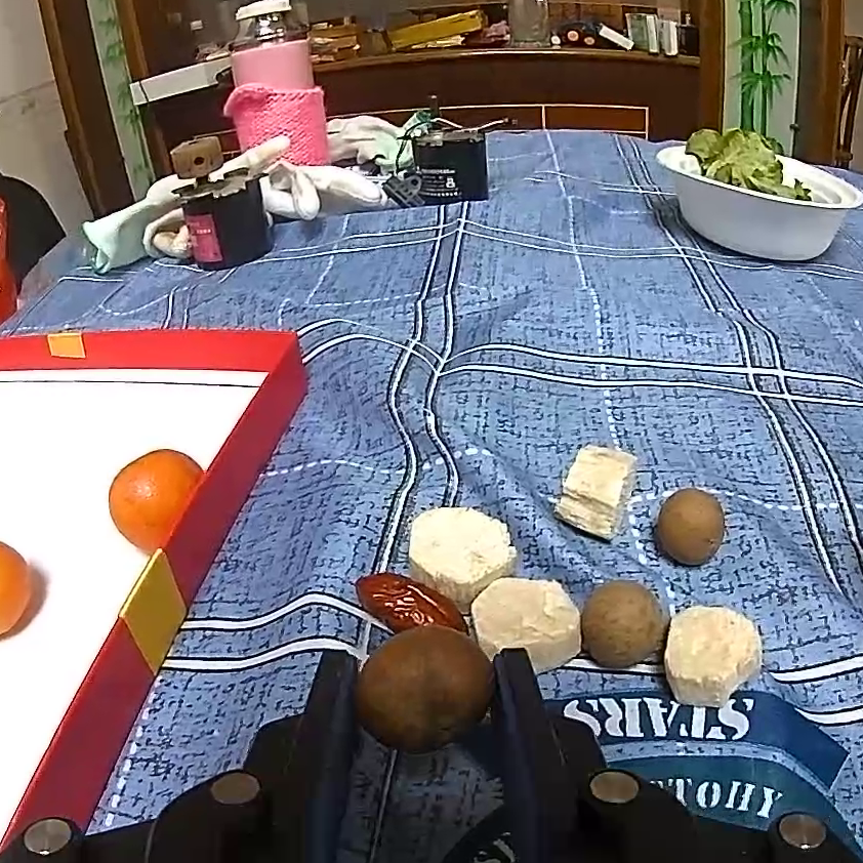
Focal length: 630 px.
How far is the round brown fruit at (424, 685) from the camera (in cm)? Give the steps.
Real size ≈ 2.3 cm
Edge pixels: (424, 626), (424, 751)
Size in pixels = 751 - 626 = 125 px
Distance from the camera = focal length × real size / size in pixels = 630 × 2.3 / 125 = 11.6 cm
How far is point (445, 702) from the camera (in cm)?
10.6
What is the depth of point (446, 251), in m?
0.355
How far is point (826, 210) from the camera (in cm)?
29.8
